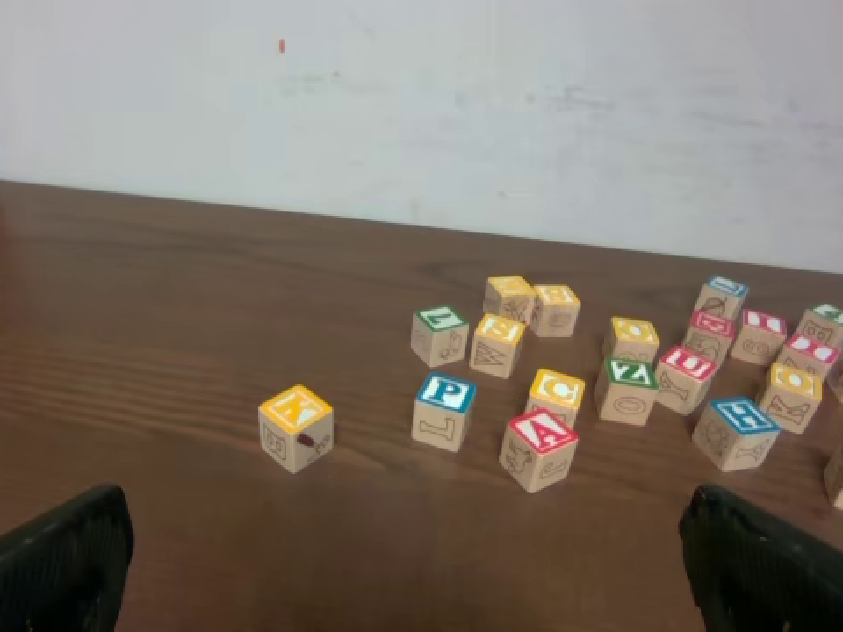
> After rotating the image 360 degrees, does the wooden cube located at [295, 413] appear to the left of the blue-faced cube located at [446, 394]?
yes
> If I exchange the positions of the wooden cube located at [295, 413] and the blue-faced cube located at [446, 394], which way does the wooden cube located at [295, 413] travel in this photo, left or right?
right
